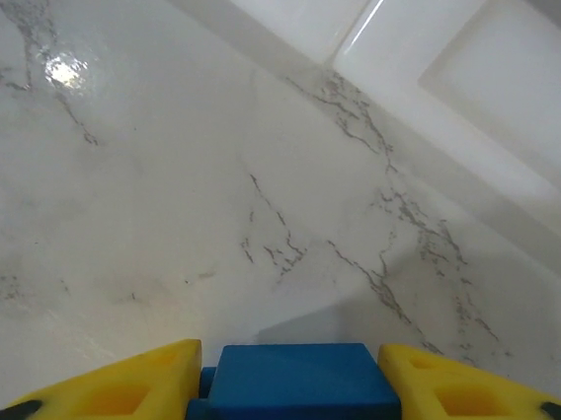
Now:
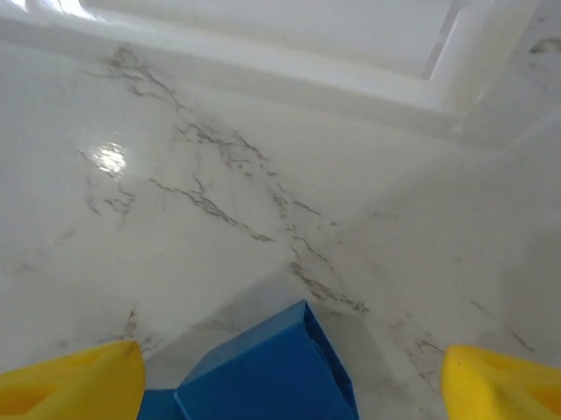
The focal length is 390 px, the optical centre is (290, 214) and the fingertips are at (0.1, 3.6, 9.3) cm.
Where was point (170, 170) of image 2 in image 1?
[356, 238]
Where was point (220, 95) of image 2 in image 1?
[440, 172]
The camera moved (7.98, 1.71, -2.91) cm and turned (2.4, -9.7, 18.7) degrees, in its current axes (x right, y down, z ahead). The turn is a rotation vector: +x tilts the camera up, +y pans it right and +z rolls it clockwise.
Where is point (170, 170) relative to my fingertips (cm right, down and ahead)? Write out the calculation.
In image 1: (356, 238)
Lens distortion: small
Corrected for the turn = (356, 238) rotated by (-2.4, 9.7, -18.7) degrees = (433, 221)
Disparity in x = 433 − 170 = 263 px
Pixels from centre = 433 − 290 = 143 px
Depth = (focal length × move right − pixels from centre × move ahead) ÷ disparity = (390 × 7.98 − 143 × (-2.91)) ÷ 263 = (3112.2 − (-416.13)) ÷ 263 = 3528.33 ÷ 263 = 13.4 cm
Right of the camera = (x − centre x) × depth ÷ focal length = (170 − 290) × 13.4 ÷ 390 = -4.1 cm
Down from the camera = (y − centre y) × depth ÷ focal length = (170 − 214) × 13.4 ÷ 390 = -1.5 cm
From the fingertips = (right, down, depth) − fingertips = (-4.1, -1.5, 13.4) − (0.1, 3.6, 9.3) = (-4.2, -5.1, 4.1) cm
Between the fingers? no
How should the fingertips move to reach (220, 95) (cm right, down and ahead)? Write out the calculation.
In image 1: (440, 172)
Lens distortion: small
Corrected for the turn = (440, 172) rotated by (-2.4, 9.7, -18.7) degrees = (498, 125)
Disparity in x = 498 − 220 = 278 px
Pixels from centre = 498 − 290 = 208 px
Depth = (focal length × move right − pixels from centre × move ahead) ÷ disparity = (390 × 7.98 − 208 × (-2.91)) ÷ 278 = (3112.2 − (-605.28)) ÷ 278 = 3717.48 ÷ 278 = 13.4 cm
Right of the camera = (x − centre x) × depth ÷ focal length = (220 − 290) × 13.4 ÷ 390 = -2.4 cm
Down from the camera = (y − centre y) × depth ÷ focal length = (95 − 214) × 13.4 ÷ 390 = -4.1 cm
From the fingertips = (right, down, depth) − fingertips = (-2.4, -4.1, 13.4) − (0.1, 3.6, 9.3) = (-2.5, -7.7, 4.1) cm
Between the fingers? no
